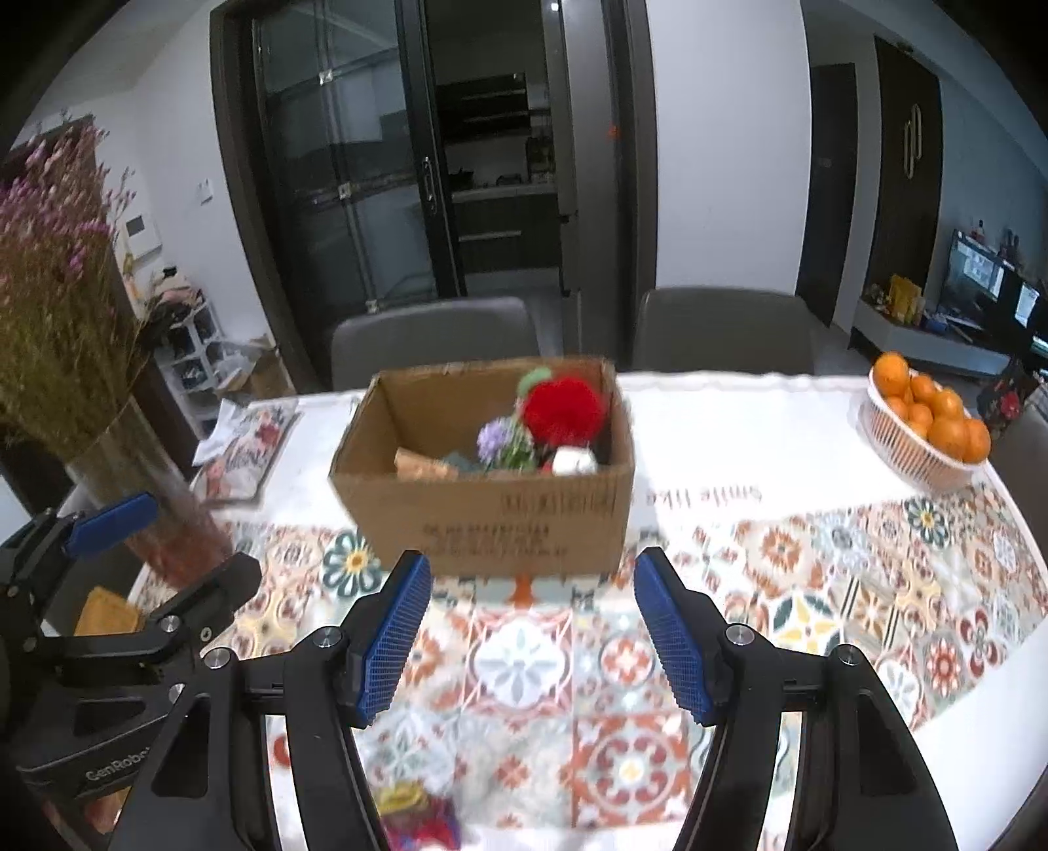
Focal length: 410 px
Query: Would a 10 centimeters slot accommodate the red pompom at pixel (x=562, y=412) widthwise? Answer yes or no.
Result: yes
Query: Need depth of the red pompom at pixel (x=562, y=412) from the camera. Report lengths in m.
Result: about 0.348 meters
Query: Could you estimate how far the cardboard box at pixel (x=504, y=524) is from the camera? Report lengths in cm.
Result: about 30.8 centimeters
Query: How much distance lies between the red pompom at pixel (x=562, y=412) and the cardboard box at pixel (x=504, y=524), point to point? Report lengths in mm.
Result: about 110 millimeters
